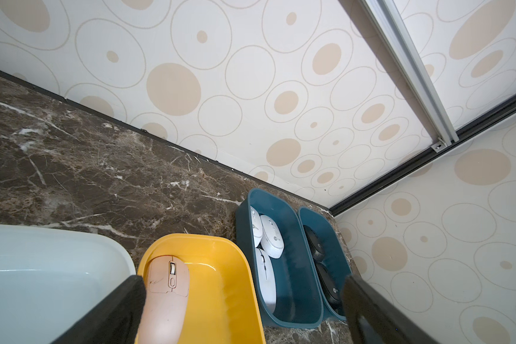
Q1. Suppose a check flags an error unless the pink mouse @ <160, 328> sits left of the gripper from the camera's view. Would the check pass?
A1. Yes.

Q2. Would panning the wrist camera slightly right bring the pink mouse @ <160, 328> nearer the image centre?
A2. No.

